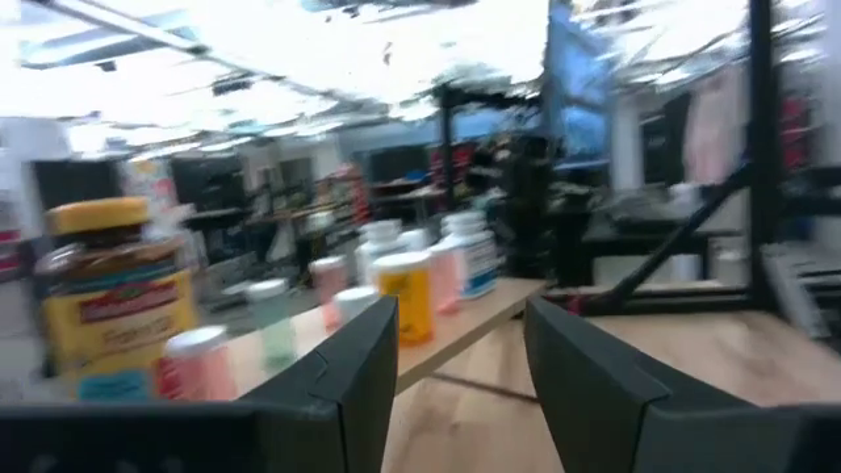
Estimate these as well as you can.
The gripper is lined up with the white cap near 197,340 once it moves 0.15 m left and 0.09 m down.
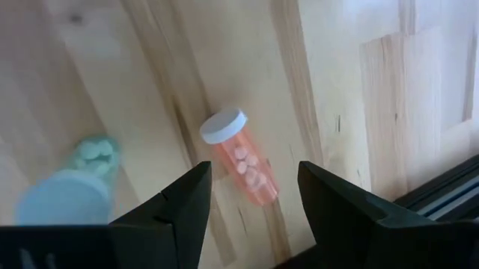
The gripper is lined up with the white cap once it moves 0.02 m left and 0.00 m up.
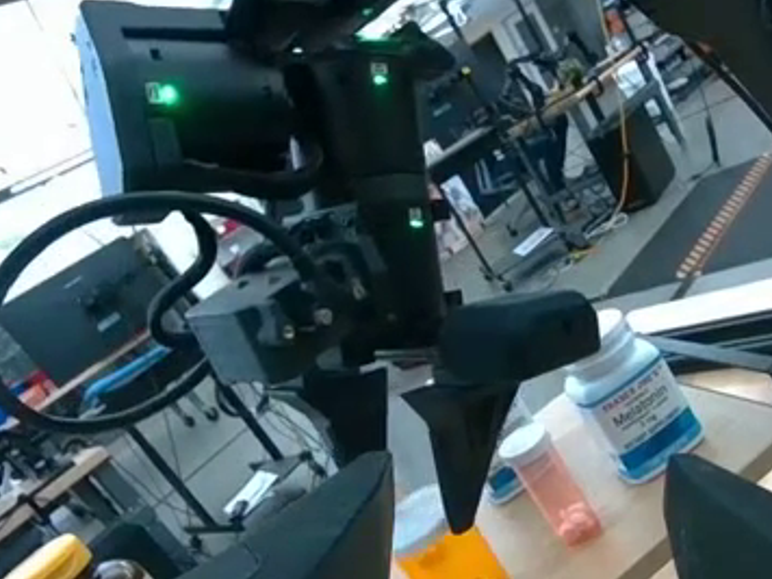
The gripper is lined up with the white cap near 421,519 once it moves 0.03 m left and 0.13 m down.
